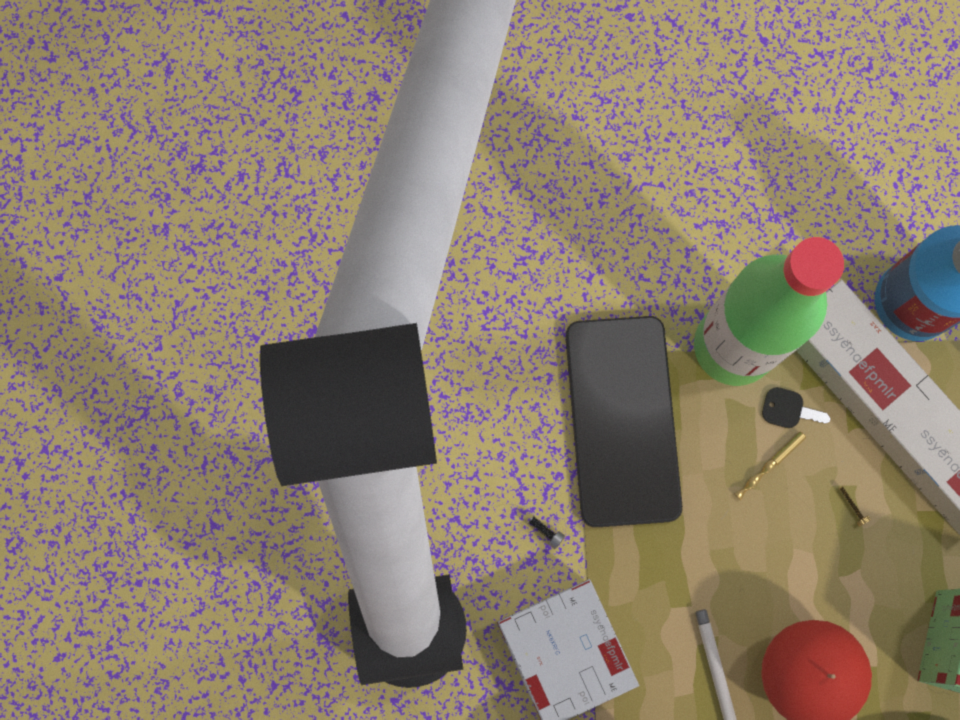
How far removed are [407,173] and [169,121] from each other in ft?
1.506

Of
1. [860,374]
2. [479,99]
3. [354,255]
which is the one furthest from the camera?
[860,374]

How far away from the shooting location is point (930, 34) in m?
1.063

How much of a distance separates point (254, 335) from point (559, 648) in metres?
0.307

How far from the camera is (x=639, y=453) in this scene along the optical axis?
989mm

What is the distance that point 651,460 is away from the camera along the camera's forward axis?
3.244ft

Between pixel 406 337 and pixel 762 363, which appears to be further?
pixel 762 363

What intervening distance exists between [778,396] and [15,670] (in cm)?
56.2

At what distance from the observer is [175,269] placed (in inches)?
40.05

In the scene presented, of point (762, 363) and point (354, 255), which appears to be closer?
point (354, 255)

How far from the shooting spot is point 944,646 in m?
0.937

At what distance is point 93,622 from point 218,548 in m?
0.098

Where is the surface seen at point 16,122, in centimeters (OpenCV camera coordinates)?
(-34.0, -17.4, 103.6)

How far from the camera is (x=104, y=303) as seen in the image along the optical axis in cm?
101.2

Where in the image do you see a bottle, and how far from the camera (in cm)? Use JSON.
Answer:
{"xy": [768, 312], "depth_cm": 84.7}

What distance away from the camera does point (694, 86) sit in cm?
105.1

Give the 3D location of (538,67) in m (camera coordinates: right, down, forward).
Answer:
(0.044, -0.218, 1.052)

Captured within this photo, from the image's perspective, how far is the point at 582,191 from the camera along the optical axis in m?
1.034
